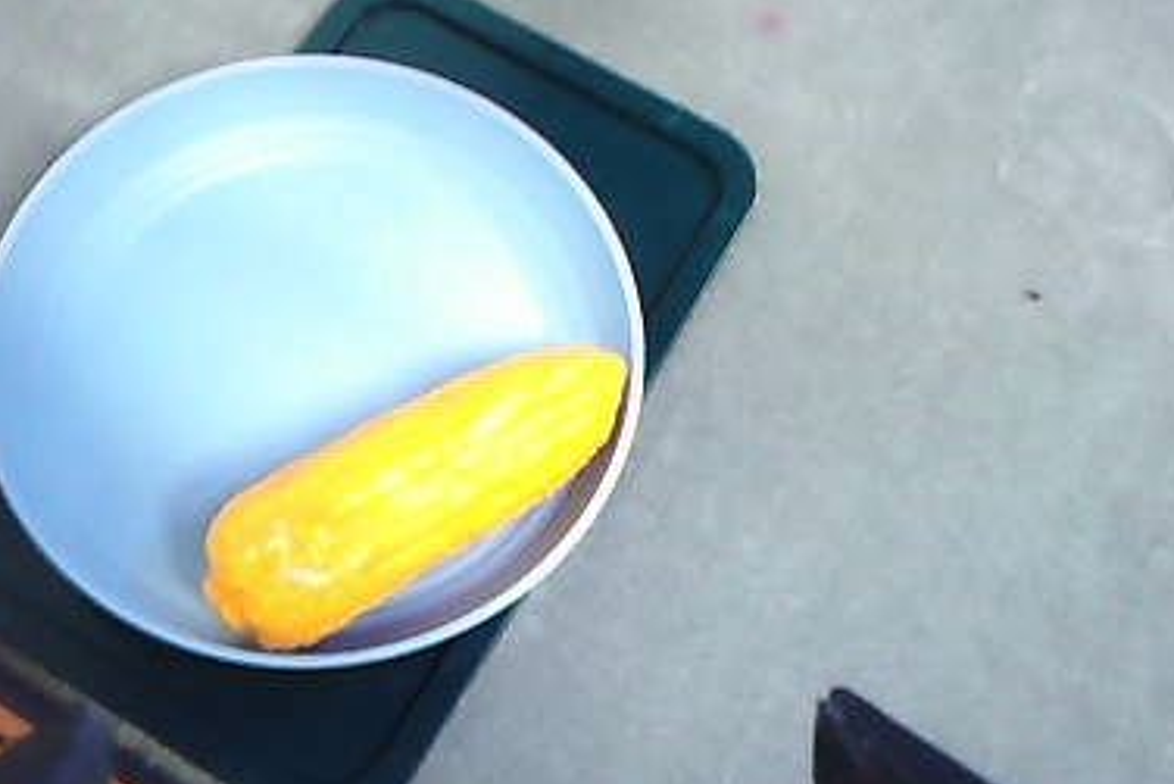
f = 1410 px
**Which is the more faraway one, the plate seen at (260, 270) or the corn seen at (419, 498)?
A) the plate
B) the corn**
A

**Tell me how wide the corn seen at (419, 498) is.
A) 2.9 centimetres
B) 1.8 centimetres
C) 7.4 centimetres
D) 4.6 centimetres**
D

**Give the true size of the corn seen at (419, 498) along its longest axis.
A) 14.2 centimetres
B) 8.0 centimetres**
A

